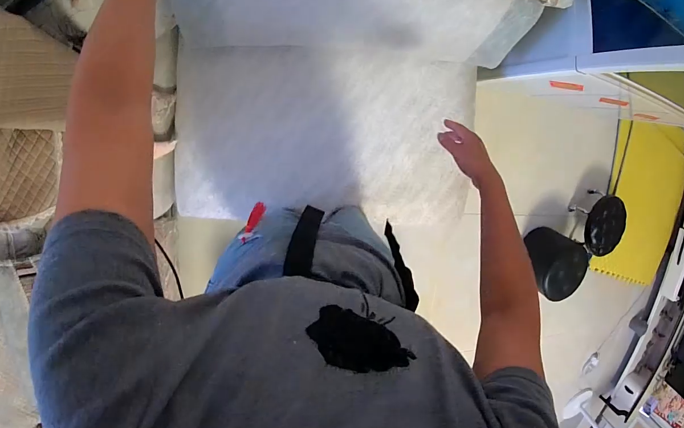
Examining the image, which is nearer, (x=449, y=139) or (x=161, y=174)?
(x=449, y=139)

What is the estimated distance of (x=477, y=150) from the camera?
0.559 meters

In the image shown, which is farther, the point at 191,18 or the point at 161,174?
the point at 161,174

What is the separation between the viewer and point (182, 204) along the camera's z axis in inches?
38.38

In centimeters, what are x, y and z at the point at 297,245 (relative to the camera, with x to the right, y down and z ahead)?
(-5.6, 4.1, 44.7)

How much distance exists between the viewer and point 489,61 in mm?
858

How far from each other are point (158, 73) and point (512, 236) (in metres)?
0.941

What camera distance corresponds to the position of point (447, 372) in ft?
0.914

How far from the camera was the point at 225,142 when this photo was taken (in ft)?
2.931

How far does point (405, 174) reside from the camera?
0.986 m

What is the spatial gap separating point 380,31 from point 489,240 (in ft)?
1.769

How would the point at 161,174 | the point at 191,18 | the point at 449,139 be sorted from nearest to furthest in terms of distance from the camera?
the point at 449,139, the point at 191,18, the point at 161,174

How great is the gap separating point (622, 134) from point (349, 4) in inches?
67.94

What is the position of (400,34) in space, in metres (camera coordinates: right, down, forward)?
(0.146, -0.425, 0.747)

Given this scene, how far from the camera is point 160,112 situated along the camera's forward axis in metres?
0.844

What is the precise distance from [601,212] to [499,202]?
1389 mm

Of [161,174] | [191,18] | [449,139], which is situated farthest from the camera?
[161,174]

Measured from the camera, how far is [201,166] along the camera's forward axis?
92.0cm

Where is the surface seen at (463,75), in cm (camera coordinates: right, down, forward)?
(36.3, -40.2, 93.1)

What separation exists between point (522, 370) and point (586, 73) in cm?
80.5

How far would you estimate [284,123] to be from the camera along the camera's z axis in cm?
88.9

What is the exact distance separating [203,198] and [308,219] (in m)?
0.555
